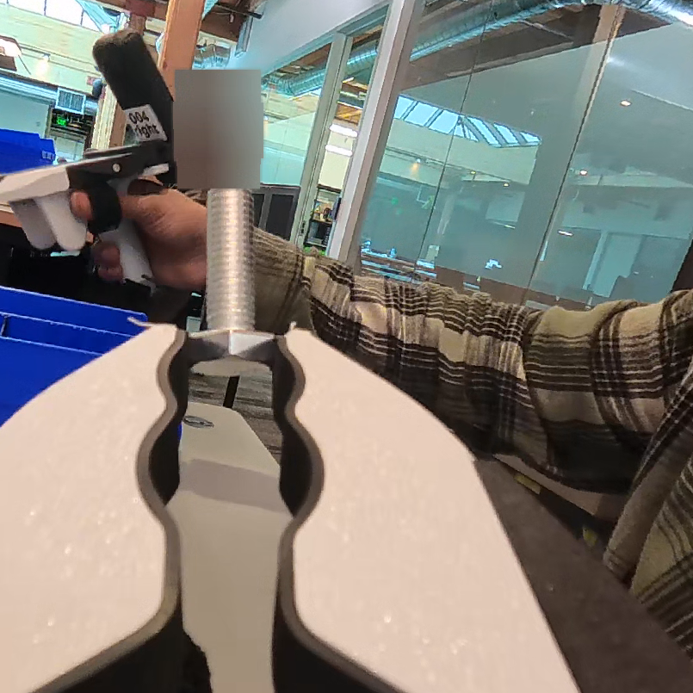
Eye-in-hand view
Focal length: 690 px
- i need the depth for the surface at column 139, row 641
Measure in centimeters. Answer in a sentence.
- The estimated depth of the surface at column 139, row 641 from the camera is 6.5 cm.
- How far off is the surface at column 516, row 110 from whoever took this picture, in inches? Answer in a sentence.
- The distance between the lens and the surface at column 516, row 110 is 154.6 in.
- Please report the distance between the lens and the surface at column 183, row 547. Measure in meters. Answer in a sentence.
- The distance between the lens and the surface at column 183, row 547 is 0.448 m.
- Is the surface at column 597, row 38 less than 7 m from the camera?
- Yes
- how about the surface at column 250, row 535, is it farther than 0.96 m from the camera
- No
